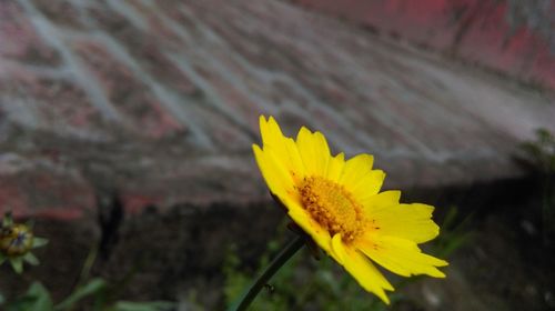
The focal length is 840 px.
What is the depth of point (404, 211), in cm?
17.9
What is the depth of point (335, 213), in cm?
17.2
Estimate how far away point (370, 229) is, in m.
0.180
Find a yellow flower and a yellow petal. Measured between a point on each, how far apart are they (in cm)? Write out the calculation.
Yellow flower: at (346, 207), depth ≈ 17.8 cm
Yellow petal: at (401, 256), depth ≈ 16.8 cm
Offset across the image ≈ 1.4 cm
Depth offset = 17.8 - 16.8 = 1.0 cm
Total distance = √(offset across the image² + depth offset²) = √(1.4² + 1.0²) = 1.7 cm
